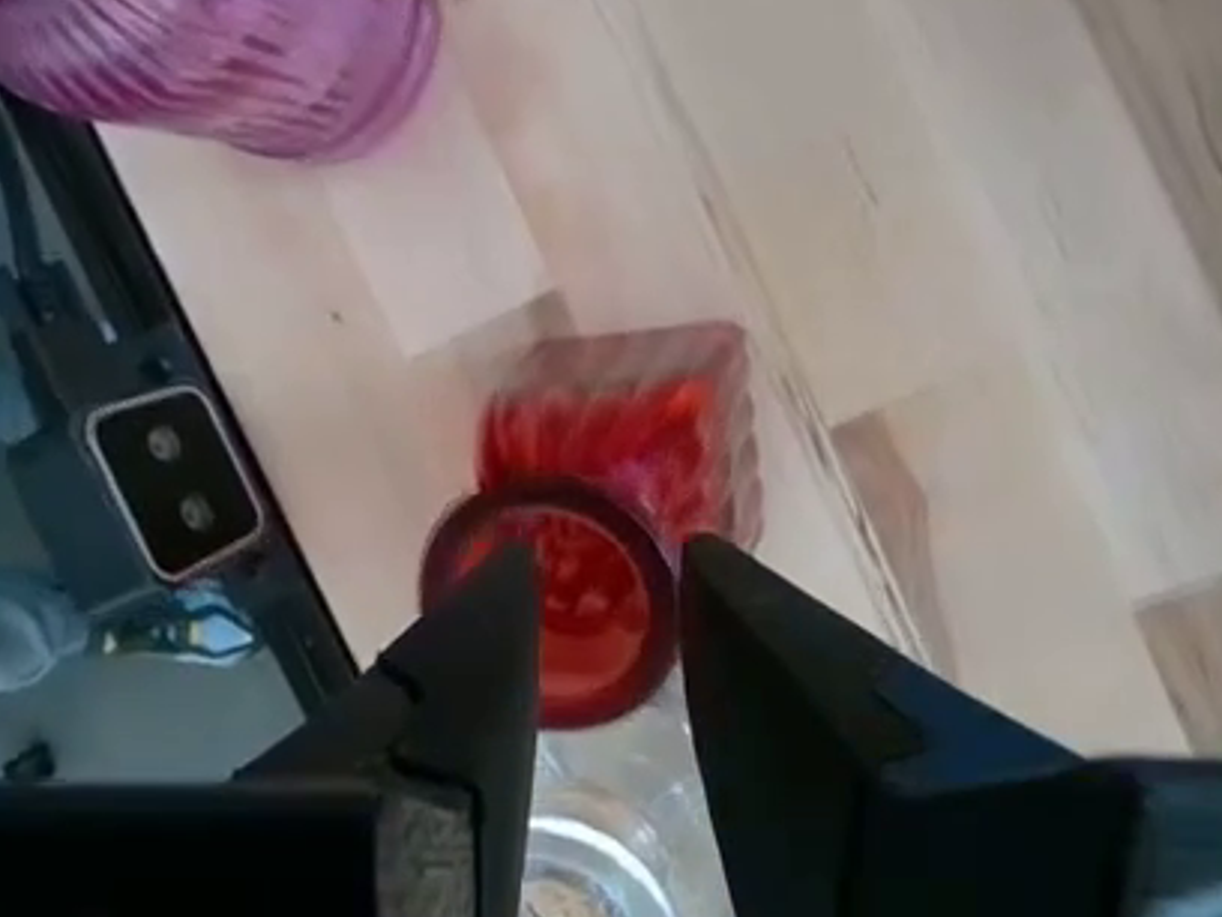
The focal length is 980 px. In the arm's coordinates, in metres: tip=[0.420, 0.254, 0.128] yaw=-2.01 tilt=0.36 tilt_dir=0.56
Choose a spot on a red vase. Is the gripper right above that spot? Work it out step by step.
Red vase: pixel (585, 519)
Going straight down, the gripper lands at: (677, 481)
Gap right in the image ≈ -0.008 m
Gap up in the image ≈ 0.001 m
Image right, in the arm's axes = (cos(yaw), sin(yaw)) = (cos(-2.01), sin(-2.01)) = (-0.425, -0.905)
Image up, in the arm's axes = (-sin(yaw), cos(yaw)) = (0.905, -0.425)
Move = gap right · image right + gap up · image up = -0.008 · (-0.425, -0.905) + 0.001 · (0.905, -0.425) = (0.004, 0.007) m
Goal = tip + move = (0.420, 0.254) + (0.004, 0.007) = (0.424, 0.261) m
Length of the move = √(0.004² + 0.007²) = 0.008 m
Lined up (within 0.02 m)? 0.008 < 0.02, so yes
